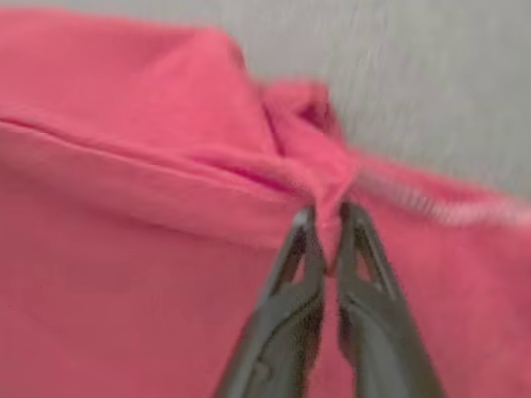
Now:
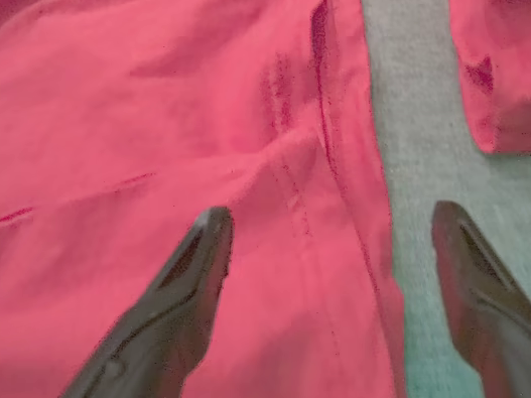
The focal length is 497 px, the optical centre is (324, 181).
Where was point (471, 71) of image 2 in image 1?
out of view
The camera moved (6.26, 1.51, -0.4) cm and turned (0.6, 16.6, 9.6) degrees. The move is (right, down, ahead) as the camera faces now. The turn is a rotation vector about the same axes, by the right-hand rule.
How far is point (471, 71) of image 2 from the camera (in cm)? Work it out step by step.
Match in image 1: out of view, so can't triangulate
Estimated depth ≈ 15.6 cm
